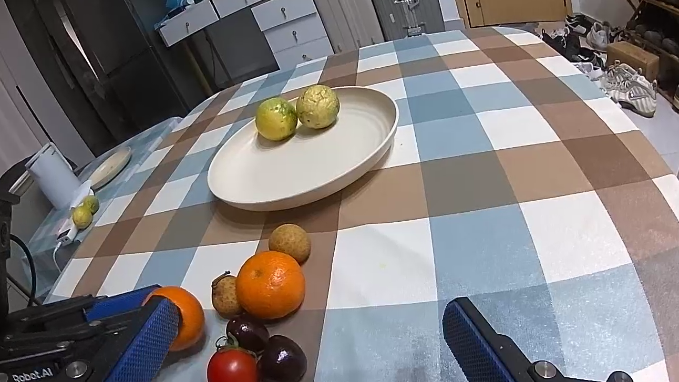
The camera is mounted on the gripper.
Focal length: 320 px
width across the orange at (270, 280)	4.2cm
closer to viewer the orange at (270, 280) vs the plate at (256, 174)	the orange
